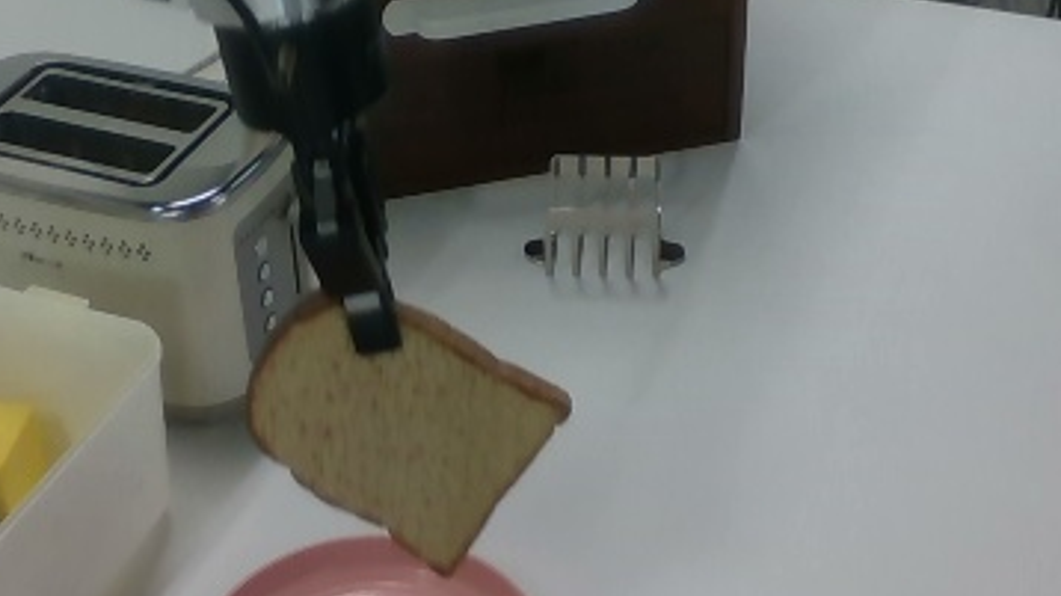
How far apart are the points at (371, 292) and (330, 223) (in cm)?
7.1
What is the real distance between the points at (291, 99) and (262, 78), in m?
0.016
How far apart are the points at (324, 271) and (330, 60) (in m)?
0.097
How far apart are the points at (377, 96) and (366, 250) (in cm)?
6.9
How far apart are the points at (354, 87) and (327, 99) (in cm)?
1.3
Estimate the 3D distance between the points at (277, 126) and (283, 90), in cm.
1.8
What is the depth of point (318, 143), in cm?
80.3
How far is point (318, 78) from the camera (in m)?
0.792
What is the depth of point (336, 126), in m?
0.801
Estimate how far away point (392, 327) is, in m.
0.866
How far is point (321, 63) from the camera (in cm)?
79.0
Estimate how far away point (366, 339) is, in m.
0.862
